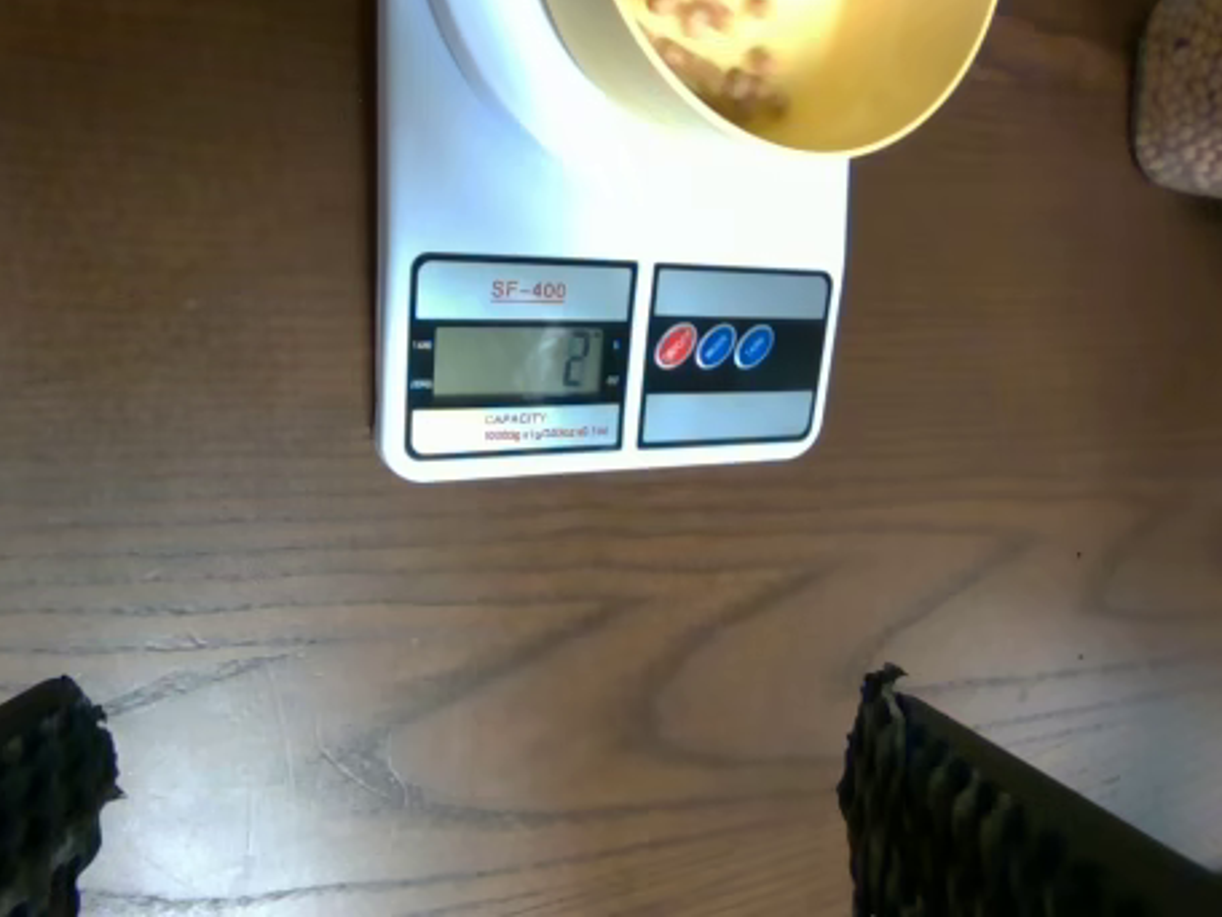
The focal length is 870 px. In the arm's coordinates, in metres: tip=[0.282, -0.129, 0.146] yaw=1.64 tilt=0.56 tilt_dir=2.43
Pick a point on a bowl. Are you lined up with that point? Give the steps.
Bowl: at (880, 17)
Going straight down, the gripper lands at: (251, 520)
Error right in the picture ≈ 0.154 m
Error up in the picture ≈ 0.136 m
Picture right, in the arm's axes = (cos(yaw), sin(yaw)) = (cos(1.64), sin(1.64)) = (-0.069, 0.998)
Picture up, in the arm's axes = (-sin(yaw), cos(yaw)) = (-0.998, -0.069)
Move = error right × picture right + error up × picture up = 0.154 × (-0.069, 0.998) + 0.136 × (-0.998, -0.069) = (-0.146, 0.144) m
Target = tip + move = (0.282, -0.129) + (-0.146, 0.144) = (0.136, 0.015) m
Length of the move = √((-0.146)² + 0.144²) = 0.205 m
Lined up (within 0.02 m)? 0.205 ≥ 0.02, so no
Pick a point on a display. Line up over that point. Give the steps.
Display: at (515, 363)
Going straight down, the gripper lands at: (251, 520)
Error right in the picture ≈ 0.069 m
Error up in the picture ≈ 0.043 m
Picture right, in the arm's axes = (cos(yaw), sin(yaw)) = (cos(1.64), sin(1.64)) = (-0.069, 0.998)
Picture up, in the arm's axes = (-sin(yaw), cos(yaw)) = (-0.998, -0.069)
Move = error right × picture right + error up × picture up = 0.069 × (-0.069, 0.998) + 0.043 × (-0.998, -0.069) = (-0.048, 0.066) m
Target = tip + move = (0.282, -0.129) + (-0.048, 0.066) = (0.234, -0.063) m
Length of the move = √((-0.048)² + 0.066²) = 0.082 m
Lined up already (within 0.02 m)? 0.082 ≥ 0.02, so no
